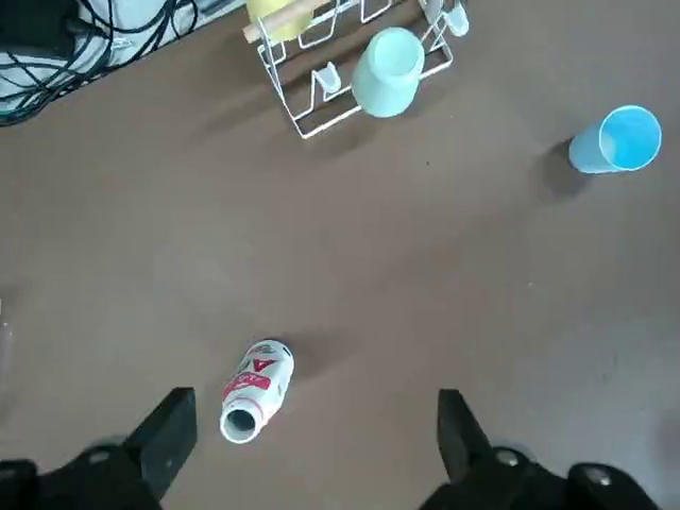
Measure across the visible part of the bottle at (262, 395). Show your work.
Real span ≈ 6.1 cm
Edges: (232, 378), (281, 406)
Span in the image = sqrt((281 - 232)^2 + (406 - 378)^2) = 56 px
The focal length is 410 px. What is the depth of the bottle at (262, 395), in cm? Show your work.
Depth = focal length * real span / span in the image = 410 * 6.1 / 56 = 44.7 cm
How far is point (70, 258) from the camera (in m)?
0.556
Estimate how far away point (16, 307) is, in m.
0.557
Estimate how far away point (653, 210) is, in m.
0.580
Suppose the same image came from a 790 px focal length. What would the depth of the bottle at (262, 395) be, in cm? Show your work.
Depth = focal length * real span / span in the image = 790 * 6.1 / 56 = 86.1 cm
